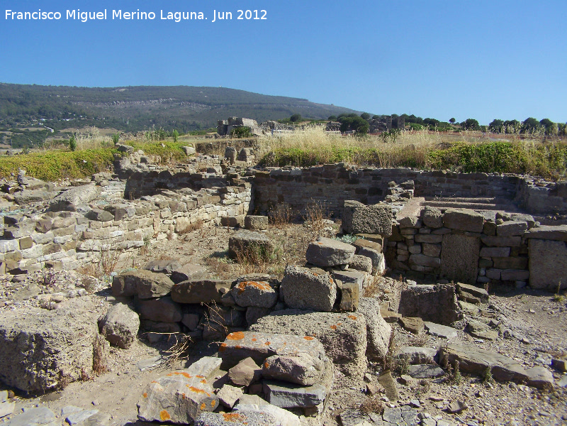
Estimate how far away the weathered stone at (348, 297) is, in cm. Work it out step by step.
Edge pixels: (347, 282), (347, 311)
Physical span ≈ 29.5 cm
Span in the image = 311 - 282 = 29 px
Focal length ≈ 390 px
Depth = focal length · physical span / span in the image = 390 · 29.5 / 29 = 396.7 cm
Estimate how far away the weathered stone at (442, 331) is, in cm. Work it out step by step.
Edge pixels: (424, 327), (457, 334)
Physical span ≈ 39.6 cm
Span in the image = √((457 - 424)² + (334 - 327)²) = 34 px
Depth = focal length · physical span / span in the image = 390 · 39.6 / 34 = 454.2 cm
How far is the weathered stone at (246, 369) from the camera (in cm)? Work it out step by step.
Edge pixels: (232, 383), (256, 364)
Physical span ≈ 24.4 cm
Span in the image = √((256 - 232)² + (383 - 364)²) = 31 px
Depth = focal length · physical span / span in the image = 390 · 24.4 / 31 = 307.0 cm
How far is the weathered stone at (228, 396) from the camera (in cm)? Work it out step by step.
Edge pixels: (240, 387), (224, 406)
Physical span ≈ 18.0 cm
Span in the image = √((240 - 224)² + (406 - 387)²) = 25 px
Depth = focal length · physical span / span in the image = 390 · 18.0 / 25 = 280.8 cm
